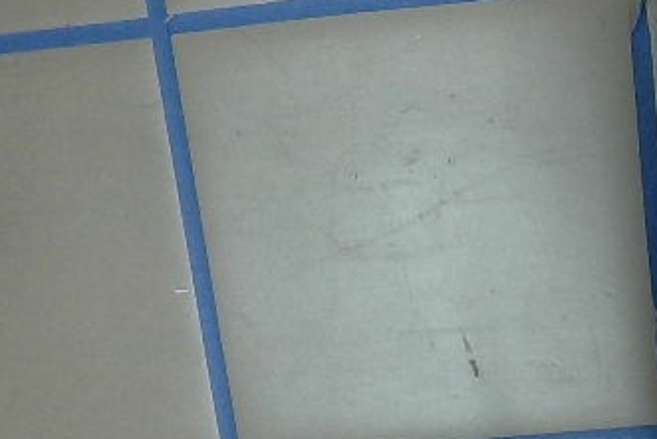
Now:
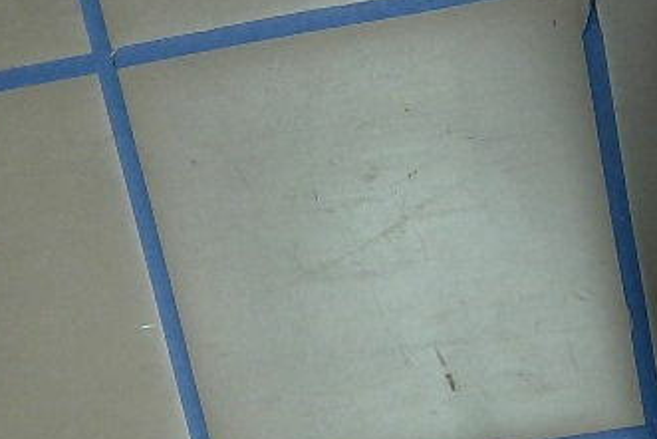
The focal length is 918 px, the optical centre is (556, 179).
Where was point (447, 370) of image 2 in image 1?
[472, 356]
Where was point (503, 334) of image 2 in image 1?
[529, 324]
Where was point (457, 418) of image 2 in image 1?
[477, 404]
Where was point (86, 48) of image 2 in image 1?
[142, 12]
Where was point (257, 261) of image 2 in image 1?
[293, 234]
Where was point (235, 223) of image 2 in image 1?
[274, 195]
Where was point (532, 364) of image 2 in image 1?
[556, 356]
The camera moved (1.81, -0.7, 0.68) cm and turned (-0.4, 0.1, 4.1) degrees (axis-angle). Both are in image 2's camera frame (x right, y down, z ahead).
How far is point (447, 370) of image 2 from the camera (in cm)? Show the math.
Same point in image 1: (472, 356)
Lens distortion: small
Corrected for the turn = (472, 356) rotated by (0.4, -0.1, -4.1) degrees = (483, 355)
Parallax in x = 483 - 447 = 36 px
Pixels from centre = 483 - 556 = -73 px
Depth = (focal length × move right - pixels from centre × move ahead) / parallax = (918 × 1.81 - (-73) × 0.68) / 36 = (1661.58 - (-49.64)) / 36 = 1711.22 / 36 = 47.5 cm
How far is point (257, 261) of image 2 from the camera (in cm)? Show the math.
Same point in image 1: (293, 234)
Lens distortion: small
Corrected for the turn = (293, 234) rotated by (0.4, -0.1, -4.1) degrees = (296, 246)
Parallax in x = 296 - 257 = 39 px
Pixels from centre = 296 - 556 = -260 px
Depth = (focal length × move right - pixels from centre × move ahead) / parallax = (918 × 1.81 - (-260) × 0.68) / 39 = (1661.58 - (-176.8)) / 39 = 1838.38 / 39 = 47.1 cm
